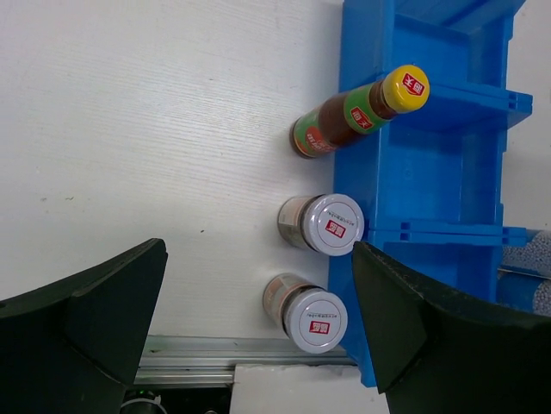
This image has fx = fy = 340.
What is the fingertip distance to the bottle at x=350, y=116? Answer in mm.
~189 mm
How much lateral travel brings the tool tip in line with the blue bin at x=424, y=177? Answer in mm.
right by 221 mm
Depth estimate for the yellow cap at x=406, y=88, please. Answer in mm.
~240 mm
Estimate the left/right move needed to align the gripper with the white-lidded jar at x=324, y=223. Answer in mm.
right by 57 mm
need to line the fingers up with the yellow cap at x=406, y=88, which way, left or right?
right
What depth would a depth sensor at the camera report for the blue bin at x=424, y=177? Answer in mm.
~472 mm
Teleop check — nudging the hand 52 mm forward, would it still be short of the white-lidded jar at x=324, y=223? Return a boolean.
true
